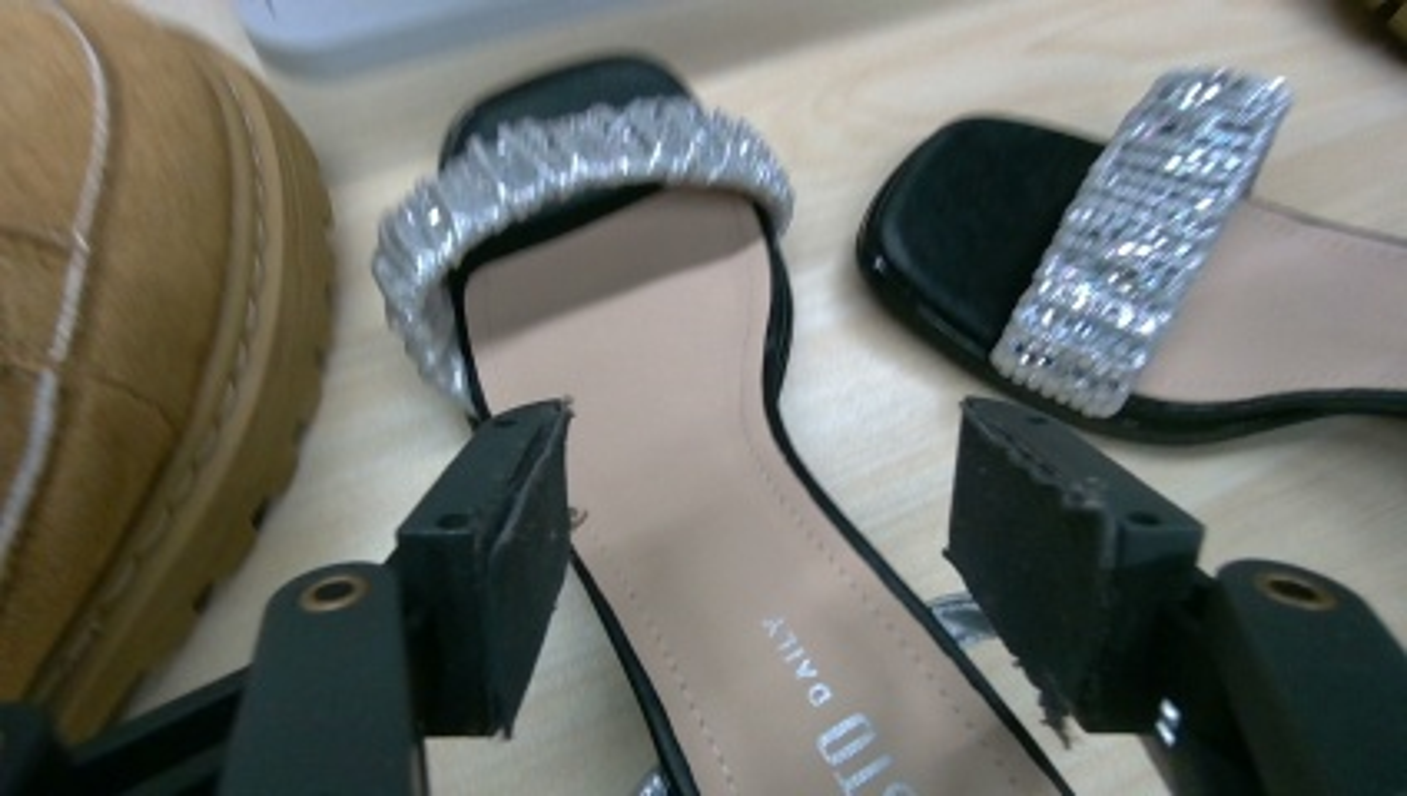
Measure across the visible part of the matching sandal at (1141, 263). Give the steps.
Actual size ≈ 13.1 cm
Edge pixels: (888, 299), (1364, 232)
Apparent size = √((1364 - 888)² + (299 - 232)²) = 481 px
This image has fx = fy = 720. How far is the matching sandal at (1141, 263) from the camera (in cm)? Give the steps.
Depth = focal length · actual size / apparent size = 720 · 13.1 / 481 = 19.6 cm
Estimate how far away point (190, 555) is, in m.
0.135
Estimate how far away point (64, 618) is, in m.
0.110
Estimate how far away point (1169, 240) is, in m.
0.159
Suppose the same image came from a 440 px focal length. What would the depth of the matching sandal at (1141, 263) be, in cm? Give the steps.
Depth = focal length · actual size / apparent size = 440 · 13.1 / 481 = 12.0 cm
